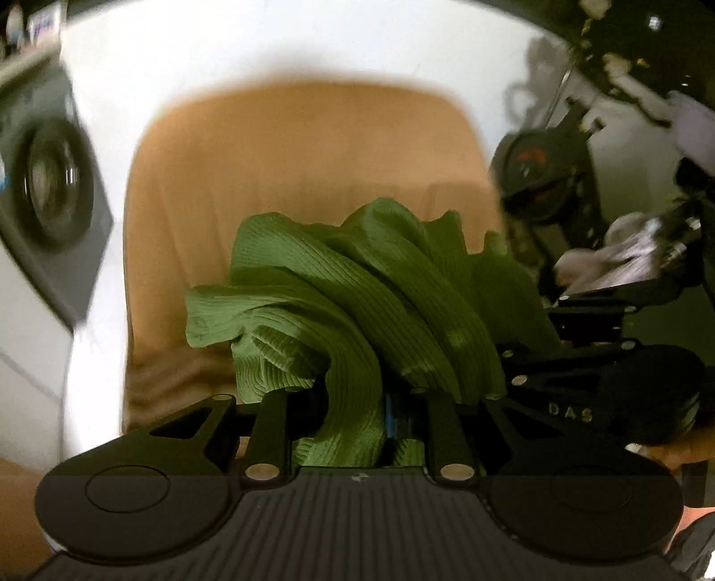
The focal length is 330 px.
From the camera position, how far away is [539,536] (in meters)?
0.037

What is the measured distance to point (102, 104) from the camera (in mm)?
713

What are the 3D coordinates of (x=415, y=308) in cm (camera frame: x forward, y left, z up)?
(12.9, -2.2, -0.5)

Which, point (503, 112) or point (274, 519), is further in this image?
point (503, 112)

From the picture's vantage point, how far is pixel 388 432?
4.42 inches

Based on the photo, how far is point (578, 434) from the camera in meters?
0.063

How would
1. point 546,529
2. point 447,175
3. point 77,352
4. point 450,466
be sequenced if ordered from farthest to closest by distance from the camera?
point 77,352 → point 447,175 → point 450,466 → point 546,529

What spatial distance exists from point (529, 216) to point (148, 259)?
1.410 meters

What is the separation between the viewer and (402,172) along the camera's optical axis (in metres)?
0.357

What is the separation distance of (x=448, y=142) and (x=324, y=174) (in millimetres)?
155

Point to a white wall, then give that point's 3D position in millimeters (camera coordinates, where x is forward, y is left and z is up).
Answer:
[313,45], at (845, 144, 809)

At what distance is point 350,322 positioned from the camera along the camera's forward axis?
0.119 metres

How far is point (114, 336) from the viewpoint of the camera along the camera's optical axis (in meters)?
0.760

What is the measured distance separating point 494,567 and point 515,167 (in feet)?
5.107

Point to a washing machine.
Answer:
(49, 197)

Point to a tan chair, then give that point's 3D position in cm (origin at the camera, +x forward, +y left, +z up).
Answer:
(304, 152), at (32.5, 5.6, 15.1)

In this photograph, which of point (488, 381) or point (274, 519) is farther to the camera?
point (488, 381)

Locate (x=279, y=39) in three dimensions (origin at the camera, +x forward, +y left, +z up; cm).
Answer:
(79.7, 24.6, 80.7)

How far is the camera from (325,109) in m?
0.316

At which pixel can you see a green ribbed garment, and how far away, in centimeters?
(358, 304), 12.3 centimeters

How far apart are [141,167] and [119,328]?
0.725 meters
